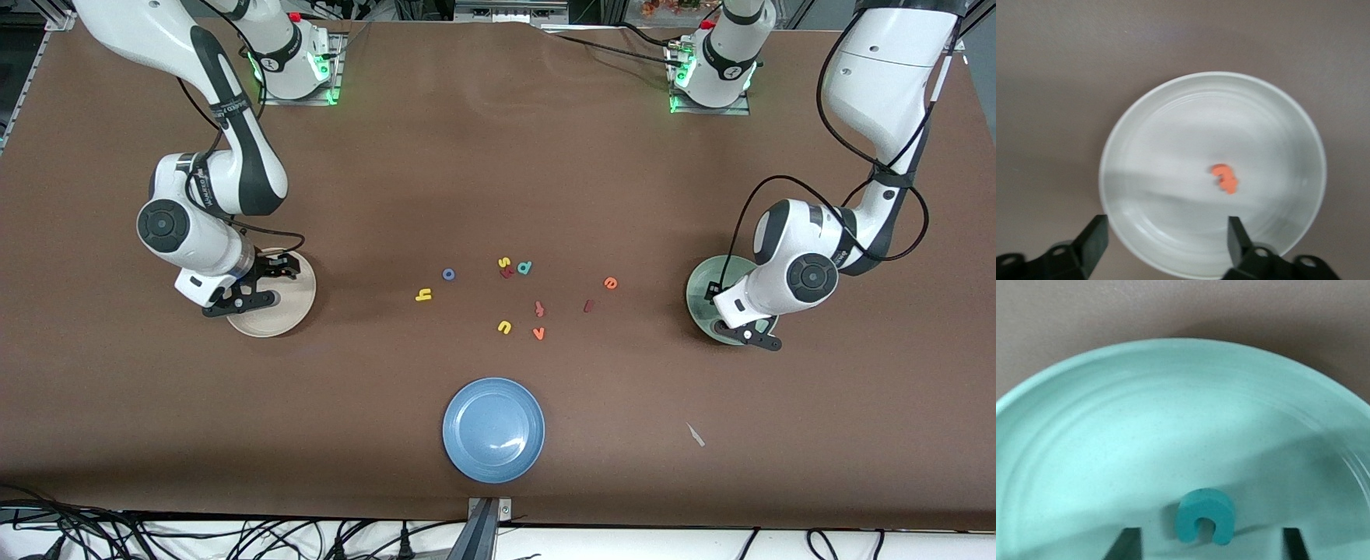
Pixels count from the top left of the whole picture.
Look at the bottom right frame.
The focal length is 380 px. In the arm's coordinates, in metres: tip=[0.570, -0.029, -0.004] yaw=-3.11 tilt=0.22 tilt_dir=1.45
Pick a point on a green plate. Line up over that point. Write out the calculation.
Green plate: pixel (1063, 447)
Going straight down, the gripper lands at: (1211, 545)
Error right in the image ≈ -0.053 m
Error up in the image ≈ 0.050 m
Image right, in the arm's axes = (cos(yaw), sin(yaw)) = (cos(-3.11), sin(-3.11)) = (-1.000, -0.032)
Image up, in the arm's axes = (-sin(yaw), cos(yaw)) = (0.032, -1.000)
Move = error right × image right + error up × image up = -0.053 × (-1.000, -0.032) + 0.050 × (0.032, -1.000) = (0.055, -0.048) m
Target = tip + move = (0.570, -0.029) + (0.055, -0.048) = (0.625, -0.077) m
Distance to move = √(0.055² + (-0.048)²) = 0.073 m
Lined up to begin with (within 0.02 m)? 0.073 ≥ 0.02, so no
